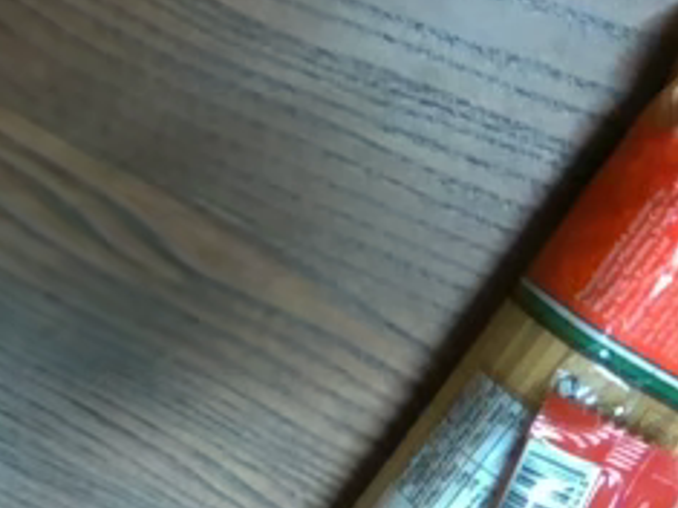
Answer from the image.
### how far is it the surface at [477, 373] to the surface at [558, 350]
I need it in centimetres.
It comes to 2.0 centimetres.

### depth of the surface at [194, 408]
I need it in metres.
Roughly 0.223 metres from the viewpoint.

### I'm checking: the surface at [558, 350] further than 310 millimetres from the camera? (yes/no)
No.

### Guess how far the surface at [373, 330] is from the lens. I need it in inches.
The camera is 8.8 inches from the surface at [373, 330].

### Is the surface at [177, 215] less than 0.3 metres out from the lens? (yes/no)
Yes.

